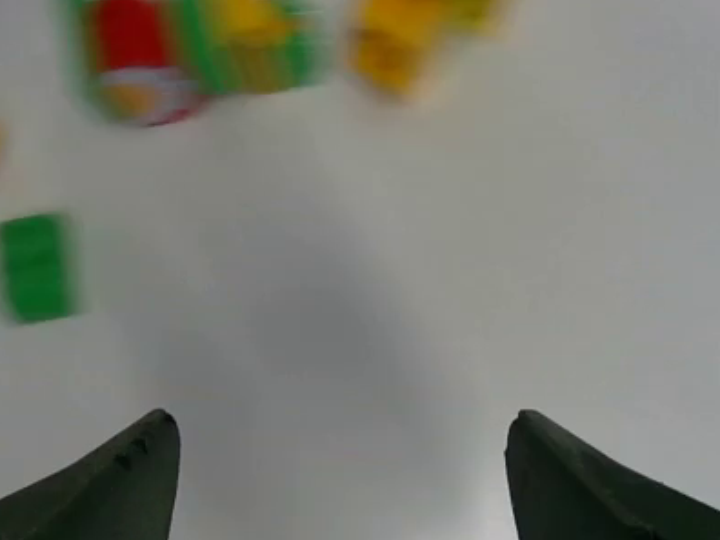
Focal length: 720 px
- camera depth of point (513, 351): 33.4 centimetres.
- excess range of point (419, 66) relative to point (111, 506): 23.5 centimetres.
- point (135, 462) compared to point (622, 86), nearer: Point (135, 462).
